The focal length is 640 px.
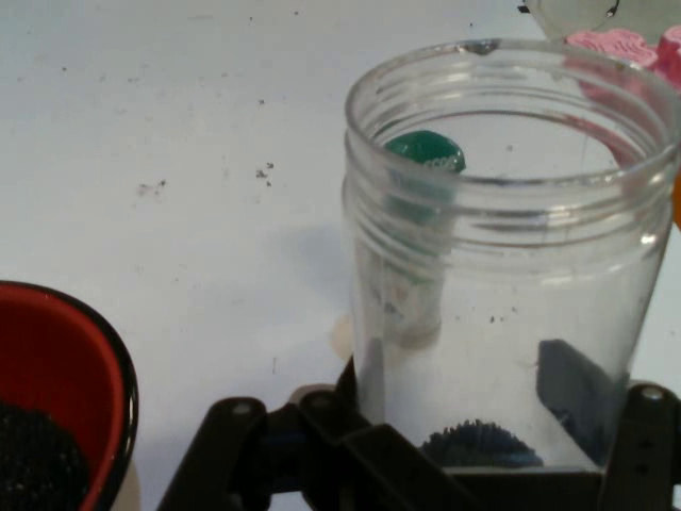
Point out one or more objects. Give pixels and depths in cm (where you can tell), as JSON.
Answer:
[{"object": "clear plastic jar", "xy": [511, 266]}, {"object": "white table", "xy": [161, 105], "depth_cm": 48.8}, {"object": "green cap", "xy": [426, 154]}, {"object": "red bowl", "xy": [64, 351], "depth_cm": 25.8}]

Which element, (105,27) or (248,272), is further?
(105,27)

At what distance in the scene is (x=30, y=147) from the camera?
452 millimetres

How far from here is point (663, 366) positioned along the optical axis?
293 millimetres

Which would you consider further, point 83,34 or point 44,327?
point 83,34

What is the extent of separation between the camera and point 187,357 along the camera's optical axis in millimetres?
309

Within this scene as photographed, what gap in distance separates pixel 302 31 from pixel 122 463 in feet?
1.491

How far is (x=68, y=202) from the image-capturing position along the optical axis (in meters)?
0.404

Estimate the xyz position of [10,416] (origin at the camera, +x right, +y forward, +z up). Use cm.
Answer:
(-14.1, 27.6, -6.9)

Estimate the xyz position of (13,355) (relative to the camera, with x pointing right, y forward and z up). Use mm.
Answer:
(-137, 273, -42)

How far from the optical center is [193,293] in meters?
0.341

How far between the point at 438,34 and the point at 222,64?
0.186 metres

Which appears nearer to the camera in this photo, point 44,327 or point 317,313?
point 44,327

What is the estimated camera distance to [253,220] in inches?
15.09

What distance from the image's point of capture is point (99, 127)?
1.538ft

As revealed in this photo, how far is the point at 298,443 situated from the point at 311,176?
0.961ft

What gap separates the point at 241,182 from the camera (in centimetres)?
41.2

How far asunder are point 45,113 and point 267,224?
0.225m
